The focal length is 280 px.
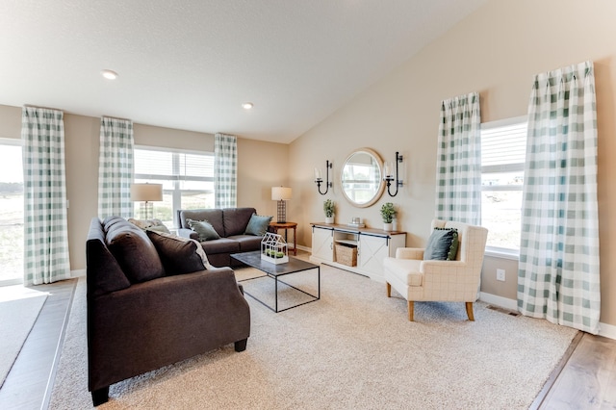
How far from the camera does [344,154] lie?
511 cm

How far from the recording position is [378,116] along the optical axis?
4.48 metres

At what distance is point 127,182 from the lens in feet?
14.6

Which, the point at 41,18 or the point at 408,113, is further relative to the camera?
the point at 408,113

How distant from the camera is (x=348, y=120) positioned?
16.4 ft

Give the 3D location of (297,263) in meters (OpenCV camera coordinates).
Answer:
(-0.12, 0.68, 3.31)

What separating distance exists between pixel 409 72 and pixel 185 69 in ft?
9.77

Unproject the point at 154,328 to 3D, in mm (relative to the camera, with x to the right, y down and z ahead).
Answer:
(-971, 782, 1798)

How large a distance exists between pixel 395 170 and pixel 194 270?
322 centimetres

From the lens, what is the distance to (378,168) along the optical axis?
14.7 feet

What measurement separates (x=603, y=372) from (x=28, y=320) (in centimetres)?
481

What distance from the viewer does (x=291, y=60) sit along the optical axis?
3570 millimetres

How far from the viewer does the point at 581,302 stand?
2555 millimetres

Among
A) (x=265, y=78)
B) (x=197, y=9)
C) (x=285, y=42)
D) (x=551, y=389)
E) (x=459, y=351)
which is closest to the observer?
(x=551, y=389)

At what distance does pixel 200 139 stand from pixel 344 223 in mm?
3103

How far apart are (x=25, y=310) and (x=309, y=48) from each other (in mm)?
4241

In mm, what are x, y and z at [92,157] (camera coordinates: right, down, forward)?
(-3216, -712, 4250)

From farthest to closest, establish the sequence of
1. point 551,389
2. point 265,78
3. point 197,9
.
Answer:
1. point 265,78
2. point 197,9
3. point 551,389

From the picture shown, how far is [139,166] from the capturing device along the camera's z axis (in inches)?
185

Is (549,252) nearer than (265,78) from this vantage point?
Yes

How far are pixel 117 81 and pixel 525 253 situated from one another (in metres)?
4.99

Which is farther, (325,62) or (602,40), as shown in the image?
(325,62)

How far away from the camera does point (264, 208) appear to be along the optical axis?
6152mm
